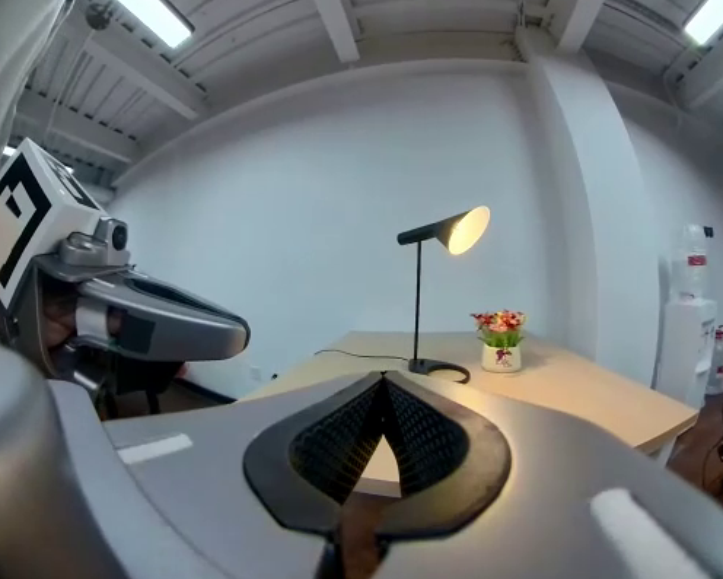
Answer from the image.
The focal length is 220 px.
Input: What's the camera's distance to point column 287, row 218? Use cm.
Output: 137 centimeters.
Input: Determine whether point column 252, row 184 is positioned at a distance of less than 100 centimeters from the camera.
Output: No.
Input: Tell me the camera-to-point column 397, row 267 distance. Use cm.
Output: 119 centimeters.
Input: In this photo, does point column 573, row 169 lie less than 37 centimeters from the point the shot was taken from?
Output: No.
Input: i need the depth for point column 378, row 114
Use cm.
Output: 120 centimeters.
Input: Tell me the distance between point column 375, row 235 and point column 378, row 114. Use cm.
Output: 86 centimeters.
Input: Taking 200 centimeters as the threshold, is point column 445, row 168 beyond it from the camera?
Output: No.
